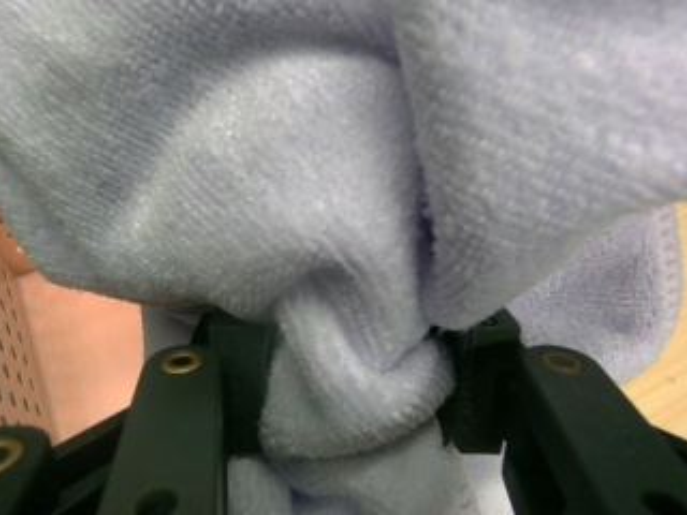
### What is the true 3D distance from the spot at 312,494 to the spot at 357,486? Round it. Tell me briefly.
Approximately 1 cm.

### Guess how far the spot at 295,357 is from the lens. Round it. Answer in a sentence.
The depth is 7 cm.

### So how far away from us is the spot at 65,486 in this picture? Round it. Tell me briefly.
Roughly 6 cm.

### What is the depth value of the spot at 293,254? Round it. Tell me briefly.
Approximately 6 cm.

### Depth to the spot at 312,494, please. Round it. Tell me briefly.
About 8 cm.

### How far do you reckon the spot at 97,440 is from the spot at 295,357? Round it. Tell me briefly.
Roughly 3 cm.

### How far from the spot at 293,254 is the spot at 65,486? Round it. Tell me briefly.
Somewhere around 4 cm.

